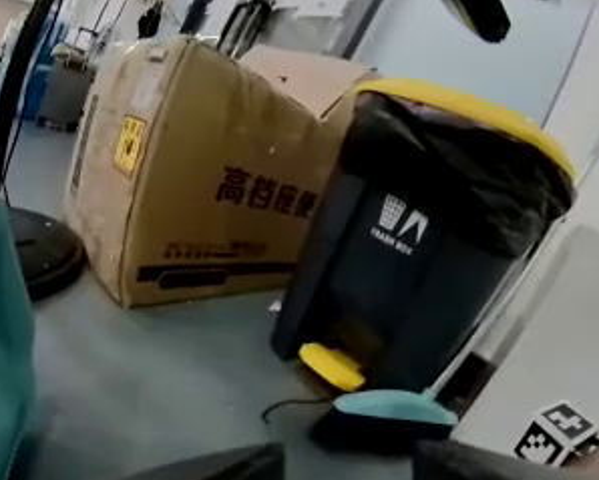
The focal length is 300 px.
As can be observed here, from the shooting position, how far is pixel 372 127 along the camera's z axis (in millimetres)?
453

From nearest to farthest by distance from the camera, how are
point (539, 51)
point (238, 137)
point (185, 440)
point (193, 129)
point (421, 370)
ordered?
point (185, 440)
point (421, 370)
point (193, 129)
point (238, 137)
point (539, 51)

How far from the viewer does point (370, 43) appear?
4.252ft

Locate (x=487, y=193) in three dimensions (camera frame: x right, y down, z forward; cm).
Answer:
(23.6, -6.8, 34.7)

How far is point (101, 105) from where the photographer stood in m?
0.601

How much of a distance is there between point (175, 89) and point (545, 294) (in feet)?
2.314

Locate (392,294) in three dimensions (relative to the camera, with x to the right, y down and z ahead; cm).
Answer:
(14.5, 8.2, 44.9)

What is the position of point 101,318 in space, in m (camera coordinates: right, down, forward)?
(-0.362, 0.127, 0.501)

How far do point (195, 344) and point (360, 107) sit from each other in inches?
19.63

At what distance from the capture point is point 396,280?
1.460ft

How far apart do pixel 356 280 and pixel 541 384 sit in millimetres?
402

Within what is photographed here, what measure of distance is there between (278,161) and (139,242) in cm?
33.1

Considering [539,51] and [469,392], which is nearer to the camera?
[469,392]

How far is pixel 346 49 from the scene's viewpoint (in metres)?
1.259

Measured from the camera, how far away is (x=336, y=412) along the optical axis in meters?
0.382

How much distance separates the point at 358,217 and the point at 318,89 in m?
0.449

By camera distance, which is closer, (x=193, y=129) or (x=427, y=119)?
(x=427, y=119)

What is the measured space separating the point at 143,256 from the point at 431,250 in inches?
19.37

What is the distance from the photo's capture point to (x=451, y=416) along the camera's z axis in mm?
431

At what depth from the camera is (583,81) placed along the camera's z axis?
52.5 centimetres

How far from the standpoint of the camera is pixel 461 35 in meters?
1.044

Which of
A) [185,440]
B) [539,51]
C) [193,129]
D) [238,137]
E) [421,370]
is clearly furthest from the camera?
[539,51]

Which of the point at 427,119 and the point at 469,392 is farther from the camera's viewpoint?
the point at 469,392
